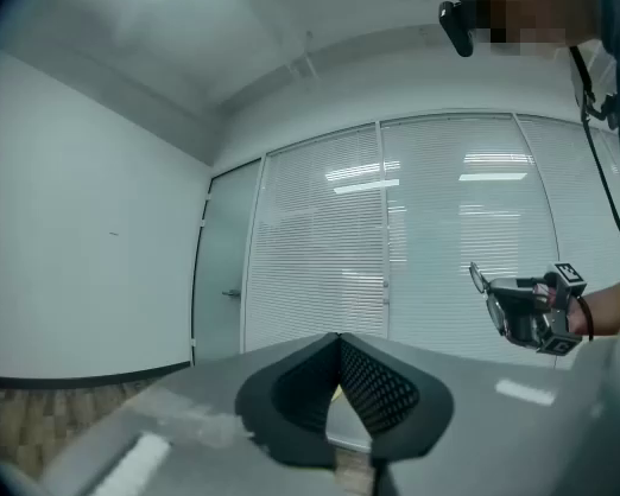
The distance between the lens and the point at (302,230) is 132 cm.
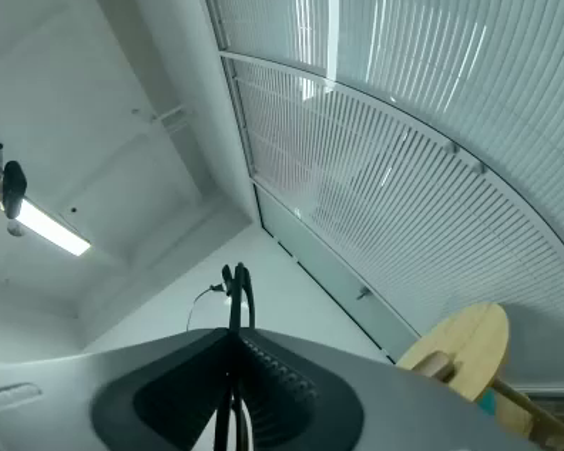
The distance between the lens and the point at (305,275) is 245 cm.
